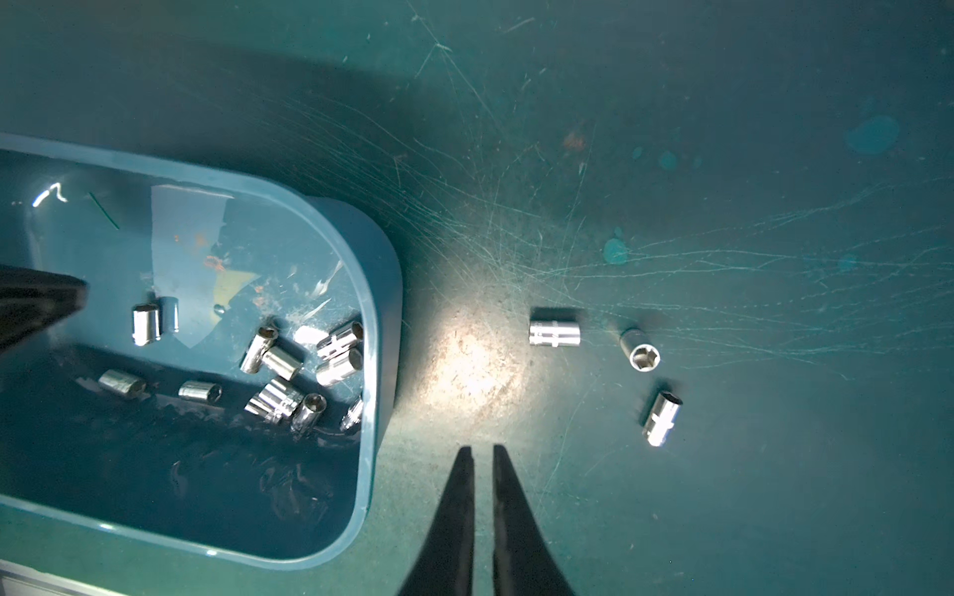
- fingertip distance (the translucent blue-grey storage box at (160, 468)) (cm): 20.7
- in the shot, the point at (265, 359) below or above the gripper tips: above
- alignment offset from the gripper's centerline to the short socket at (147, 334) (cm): 20.2 left, 2.4 down
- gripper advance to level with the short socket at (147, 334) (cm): 10.4
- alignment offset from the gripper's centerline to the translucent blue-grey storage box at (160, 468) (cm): 18.1 left, 7.9 down
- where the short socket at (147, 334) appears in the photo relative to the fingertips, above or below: above
